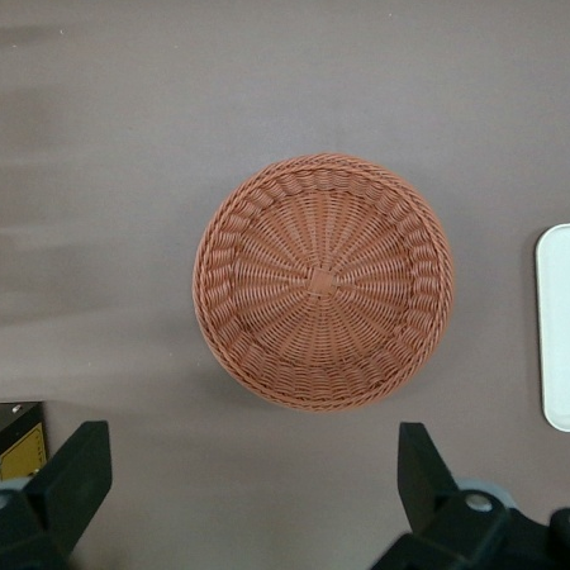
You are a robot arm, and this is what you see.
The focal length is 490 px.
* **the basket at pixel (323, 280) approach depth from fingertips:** 43.4 cm
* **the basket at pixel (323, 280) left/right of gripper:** Right
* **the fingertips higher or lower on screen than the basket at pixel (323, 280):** Lower
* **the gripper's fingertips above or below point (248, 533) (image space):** Above
